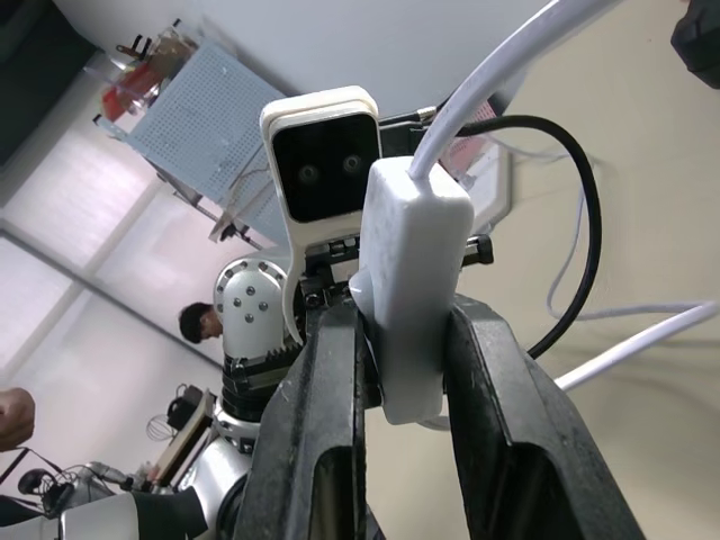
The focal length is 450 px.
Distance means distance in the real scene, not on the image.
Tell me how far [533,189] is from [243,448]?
1.329ft

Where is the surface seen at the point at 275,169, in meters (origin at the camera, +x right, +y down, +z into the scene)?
(-0.030, -0.038, 0.169)

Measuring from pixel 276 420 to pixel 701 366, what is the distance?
0.794 feet

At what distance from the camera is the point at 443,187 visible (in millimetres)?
77

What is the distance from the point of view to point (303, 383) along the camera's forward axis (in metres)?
0.068

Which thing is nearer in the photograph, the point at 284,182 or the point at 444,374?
the point at 444,374

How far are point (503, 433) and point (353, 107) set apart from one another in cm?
13.5

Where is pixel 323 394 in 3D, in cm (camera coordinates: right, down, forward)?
(-0.4, 1.8, 6.4)

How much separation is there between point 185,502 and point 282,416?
28.9cm

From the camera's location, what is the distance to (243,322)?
0.274 metres

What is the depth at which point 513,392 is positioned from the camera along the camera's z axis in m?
0.063

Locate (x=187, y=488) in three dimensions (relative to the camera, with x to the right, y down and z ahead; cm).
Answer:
(-11.7, 15.4, 30.9)

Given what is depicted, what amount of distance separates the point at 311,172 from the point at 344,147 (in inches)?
0.63

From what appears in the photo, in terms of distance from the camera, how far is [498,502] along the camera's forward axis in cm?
6.3

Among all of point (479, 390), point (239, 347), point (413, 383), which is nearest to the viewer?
point (479, 390)

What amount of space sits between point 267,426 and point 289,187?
0.124m

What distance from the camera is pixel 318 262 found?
0.627ft

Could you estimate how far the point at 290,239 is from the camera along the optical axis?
18.6cm

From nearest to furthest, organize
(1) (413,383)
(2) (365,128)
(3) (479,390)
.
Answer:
(3) (479,390), (1) (413,383), (2) (365,128)

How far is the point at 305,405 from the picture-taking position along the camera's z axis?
6.5 cm

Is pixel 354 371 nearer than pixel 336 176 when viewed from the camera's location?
Yes

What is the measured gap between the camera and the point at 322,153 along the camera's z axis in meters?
0.169

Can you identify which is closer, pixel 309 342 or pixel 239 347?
pixel 309 342
